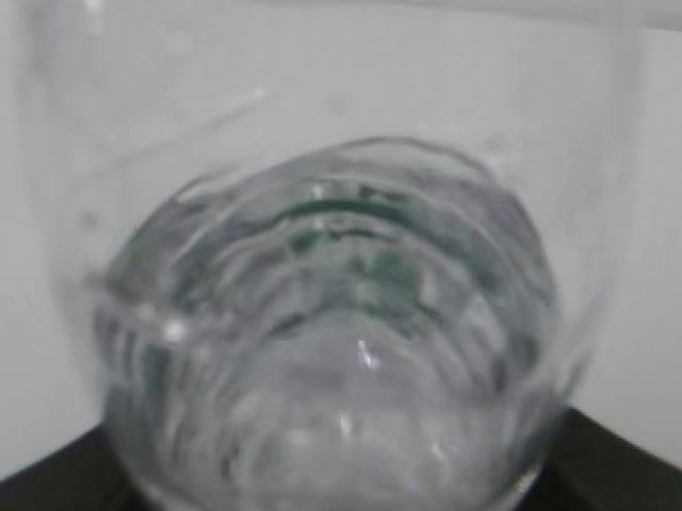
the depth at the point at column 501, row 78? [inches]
12.2 in
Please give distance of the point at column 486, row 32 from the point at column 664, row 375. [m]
0.252 m
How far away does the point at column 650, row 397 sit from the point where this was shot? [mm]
154 mm
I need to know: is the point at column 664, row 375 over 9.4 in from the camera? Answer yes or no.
No
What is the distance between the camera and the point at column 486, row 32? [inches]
13.4 in
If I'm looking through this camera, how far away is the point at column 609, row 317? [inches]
6.9 in
